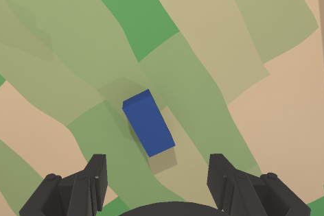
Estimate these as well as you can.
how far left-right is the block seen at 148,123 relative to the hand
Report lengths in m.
Lining my fingers up with the block seen at 148,123 takes a sideways move of 0.003 m left.
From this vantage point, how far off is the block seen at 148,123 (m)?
The z-distance from the camera to the block seen at 148,123 is 0.227 m.
